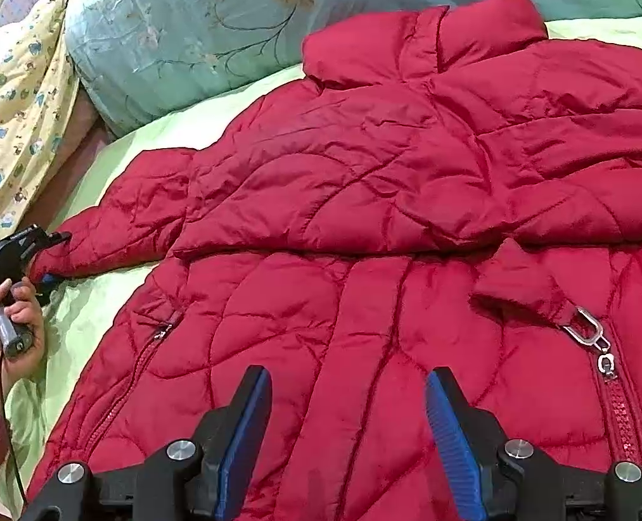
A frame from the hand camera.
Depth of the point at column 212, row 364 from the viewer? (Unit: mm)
I'd estimate 241 millimetres.
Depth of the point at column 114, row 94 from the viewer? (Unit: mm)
Around 633 millimetres.
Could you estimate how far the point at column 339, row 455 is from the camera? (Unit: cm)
Depth: 16.7 centimetres.
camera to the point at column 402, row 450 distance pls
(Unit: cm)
The point at column 402, row 450 sits about 15.6 centimetres away.
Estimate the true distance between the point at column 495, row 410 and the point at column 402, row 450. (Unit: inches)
I get 1.8 inches.
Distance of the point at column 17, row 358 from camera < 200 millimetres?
No
